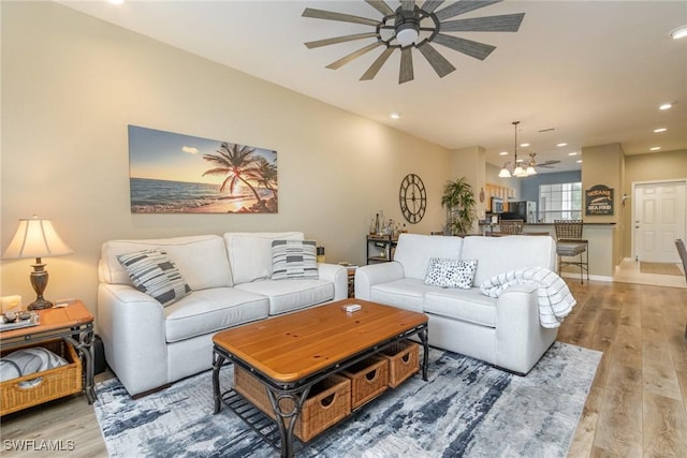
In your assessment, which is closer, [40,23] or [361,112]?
[40,23]

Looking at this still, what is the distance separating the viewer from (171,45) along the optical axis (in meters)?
2.93

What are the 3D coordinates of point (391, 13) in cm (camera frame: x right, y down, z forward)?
(29, -132, 198)

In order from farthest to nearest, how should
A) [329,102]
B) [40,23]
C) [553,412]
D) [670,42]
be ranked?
[329,102] > [670,42] > [40,23] > [553,412]

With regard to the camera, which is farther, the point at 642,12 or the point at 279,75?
the point at 279,75

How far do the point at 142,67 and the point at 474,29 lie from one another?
2.66 metres

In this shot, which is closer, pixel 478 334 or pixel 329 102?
pixel 478 334

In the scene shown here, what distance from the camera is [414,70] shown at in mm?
3375

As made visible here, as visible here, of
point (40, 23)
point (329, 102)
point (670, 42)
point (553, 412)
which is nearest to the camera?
point (553, 412)

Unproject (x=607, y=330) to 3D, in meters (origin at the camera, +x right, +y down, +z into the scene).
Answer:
(2.61, 1.01, 3.21)

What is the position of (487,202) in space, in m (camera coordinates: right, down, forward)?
(3.73, -0.69, 8.36)

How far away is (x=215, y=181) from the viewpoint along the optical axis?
3266 millimetres

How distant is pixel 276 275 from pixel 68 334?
1617 mm

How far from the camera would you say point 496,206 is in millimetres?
8688

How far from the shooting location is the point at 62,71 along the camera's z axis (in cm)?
241

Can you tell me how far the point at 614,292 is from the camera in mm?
4879

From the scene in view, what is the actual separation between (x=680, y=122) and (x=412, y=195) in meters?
4.22

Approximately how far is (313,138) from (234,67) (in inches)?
48.3

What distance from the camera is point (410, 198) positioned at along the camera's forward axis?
5.89 metres

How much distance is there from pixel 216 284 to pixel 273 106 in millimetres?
2106

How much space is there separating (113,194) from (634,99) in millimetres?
5898

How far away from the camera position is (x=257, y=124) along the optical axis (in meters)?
3.59

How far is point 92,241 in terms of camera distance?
257 centimetres
